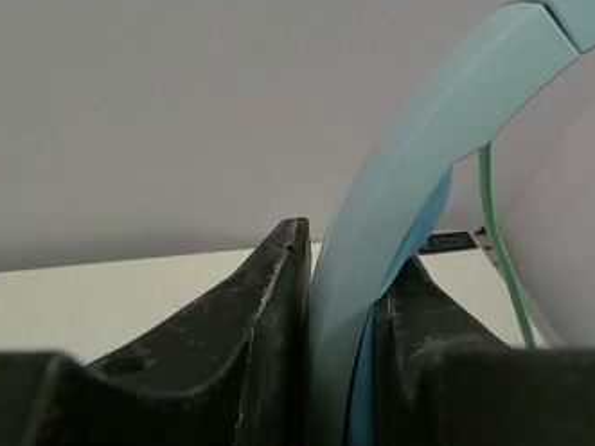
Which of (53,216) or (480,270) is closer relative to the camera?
(53,216)

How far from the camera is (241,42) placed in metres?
0.612

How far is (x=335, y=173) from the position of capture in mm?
800

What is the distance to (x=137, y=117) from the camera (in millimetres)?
637

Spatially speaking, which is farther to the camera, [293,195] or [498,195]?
[498,195]

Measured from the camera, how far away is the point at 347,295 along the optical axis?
106 mm

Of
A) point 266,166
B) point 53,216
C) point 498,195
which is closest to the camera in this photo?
point 53,216

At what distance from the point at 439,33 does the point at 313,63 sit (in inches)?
5.36

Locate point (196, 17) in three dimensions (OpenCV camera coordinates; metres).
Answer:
(-0.082, -0.169, 0.578)

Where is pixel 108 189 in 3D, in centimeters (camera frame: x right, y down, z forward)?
(-17.8, -3.3, 69.2)

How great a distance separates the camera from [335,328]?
106 millimetres

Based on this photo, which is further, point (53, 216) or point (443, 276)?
point (443, 276)

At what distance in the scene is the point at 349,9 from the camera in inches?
24.67

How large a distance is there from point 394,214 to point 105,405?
6.5cm

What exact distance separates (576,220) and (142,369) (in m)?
0.930

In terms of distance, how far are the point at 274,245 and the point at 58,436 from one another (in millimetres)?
92

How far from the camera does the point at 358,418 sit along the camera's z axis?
10.7 centimetres

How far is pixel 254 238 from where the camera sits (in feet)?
2.742

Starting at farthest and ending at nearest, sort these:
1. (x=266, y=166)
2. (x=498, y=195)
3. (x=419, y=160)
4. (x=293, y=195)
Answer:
(x=498, y=195), (x=293, y=195), (x=266, y=166), (x=419, y=160)

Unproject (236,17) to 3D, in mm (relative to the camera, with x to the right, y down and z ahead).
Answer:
(-51, -174, 592)

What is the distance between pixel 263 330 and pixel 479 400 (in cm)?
5.9

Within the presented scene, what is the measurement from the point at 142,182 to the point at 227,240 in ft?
0.489

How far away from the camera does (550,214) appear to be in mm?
957
